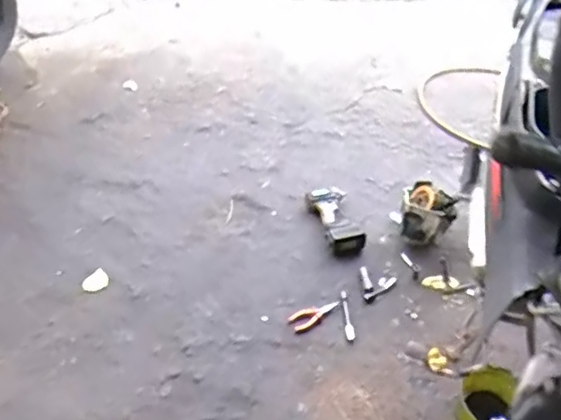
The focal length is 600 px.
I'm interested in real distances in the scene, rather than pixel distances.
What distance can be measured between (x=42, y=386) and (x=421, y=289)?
3.514ft

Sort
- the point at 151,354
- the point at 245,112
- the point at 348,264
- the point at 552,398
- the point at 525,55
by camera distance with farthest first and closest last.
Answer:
1. the point at 245,112
2. the point at 348,264
3. the point at 151,354
4. the point at 525,55
5. the point at 552,398

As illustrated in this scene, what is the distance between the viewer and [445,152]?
2243mm

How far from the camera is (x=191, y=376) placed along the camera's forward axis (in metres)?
1.55

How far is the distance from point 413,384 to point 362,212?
0.62 meters

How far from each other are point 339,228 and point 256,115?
691mm

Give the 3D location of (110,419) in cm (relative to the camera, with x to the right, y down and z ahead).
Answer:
(-41.7, 51.4, 146.5)

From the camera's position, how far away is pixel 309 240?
1.88m

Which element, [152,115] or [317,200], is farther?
[152,115]

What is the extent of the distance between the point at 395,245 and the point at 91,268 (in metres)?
0.93

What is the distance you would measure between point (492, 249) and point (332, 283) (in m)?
0.58

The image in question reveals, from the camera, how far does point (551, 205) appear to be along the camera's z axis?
3.771ft

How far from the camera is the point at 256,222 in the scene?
194.2cm

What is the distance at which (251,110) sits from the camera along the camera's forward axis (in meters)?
2.35

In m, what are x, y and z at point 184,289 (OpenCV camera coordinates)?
(-0.278, 0.232, 1.732)

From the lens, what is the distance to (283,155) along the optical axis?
2.19 m

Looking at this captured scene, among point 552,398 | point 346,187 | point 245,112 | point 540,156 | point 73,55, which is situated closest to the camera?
point 540,156

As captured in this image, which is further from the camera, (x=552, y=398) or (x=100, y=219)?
(x=100, y=219)

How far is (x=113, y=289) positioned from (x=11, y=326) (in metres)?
0.28

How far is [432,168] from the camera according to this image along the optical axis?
2182 mm

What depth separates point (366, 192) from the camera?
2089mm

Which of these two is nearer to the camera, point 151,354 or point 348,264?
point 151,354

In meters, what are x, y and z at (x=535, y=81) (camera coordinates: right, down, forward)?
(0.535, -0.270, 1.257)
